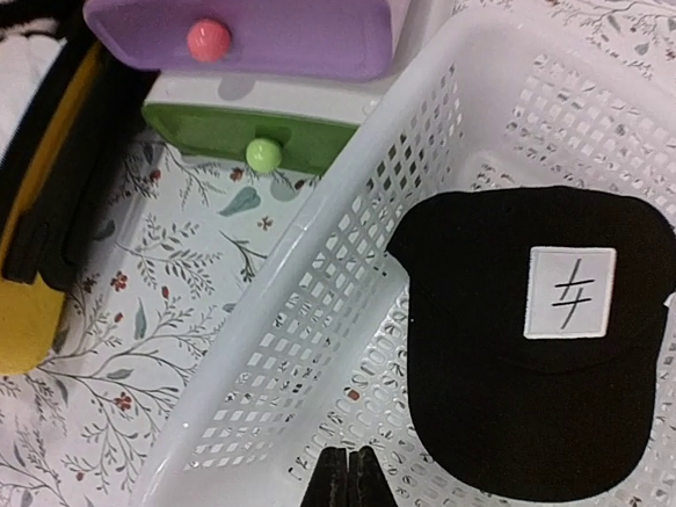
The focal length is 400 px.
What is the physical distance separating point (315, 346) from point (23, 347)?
22.6 centimetres

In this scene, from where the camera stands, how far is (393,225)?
21.6 cm

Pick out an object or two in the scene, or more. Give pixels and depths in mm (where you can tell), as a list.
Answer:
- white plastic mesh basket (319, 332)
- black cap (525, 379): 195 mm

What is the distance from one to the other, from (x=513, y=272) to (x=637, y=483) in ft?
0.646

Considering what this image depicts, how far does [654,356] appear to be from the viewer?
0.185 meters

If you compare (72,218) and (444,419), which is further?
(72,218)

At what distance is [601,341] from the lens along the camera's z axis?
0.588 feet

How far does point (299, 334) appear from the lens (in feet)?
0.618

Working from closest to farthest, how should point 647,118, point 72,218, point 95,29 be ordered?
point 647,118 → point 95,29 → point 72,218

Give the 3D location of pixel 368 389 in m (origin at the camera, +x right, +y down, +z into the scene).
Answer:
(0.019, 0.085, 0.238)

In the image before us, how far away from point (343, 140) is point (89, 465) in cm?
31.9

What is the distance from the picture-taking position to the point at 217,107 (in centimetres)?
22.3

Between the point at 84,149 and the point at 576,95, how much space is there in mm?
319

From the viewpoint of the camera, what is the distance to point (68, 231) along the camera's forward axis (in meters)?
0.254

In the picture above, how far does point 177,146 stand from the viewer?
288mm

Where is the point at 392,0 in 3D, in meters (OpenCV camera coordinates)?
(0.025, -0.116, 0.155)

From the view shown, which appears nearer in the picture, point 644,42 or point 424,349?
point 424,349

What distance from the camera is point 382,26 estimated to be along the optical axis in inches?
6.33
